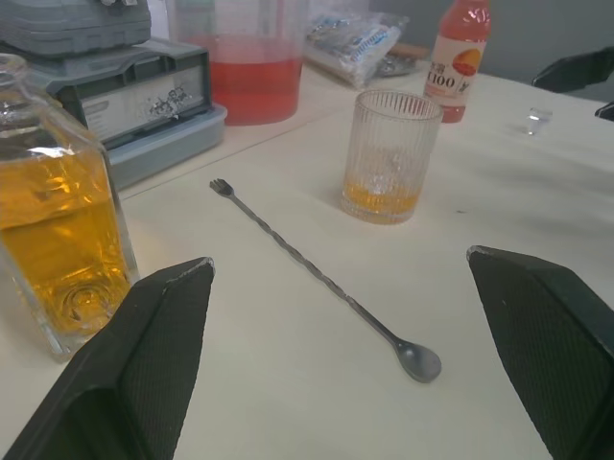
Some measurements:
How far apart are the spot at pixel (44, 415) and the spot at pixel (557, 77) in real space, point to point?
That's roughly 0.405 meters.
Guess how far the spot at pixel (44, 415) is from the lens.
0.054 meters from the camera.
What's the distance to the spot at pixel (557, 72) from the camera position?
0.320 meters, roughly.
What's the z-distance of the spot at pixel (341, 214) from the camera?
Close to 0.332 meters.
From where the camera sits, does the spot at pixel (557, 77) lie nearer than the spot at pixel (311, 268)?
nope
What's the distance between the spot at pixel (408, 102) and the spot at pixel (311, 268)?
Close to 0.166 meters.
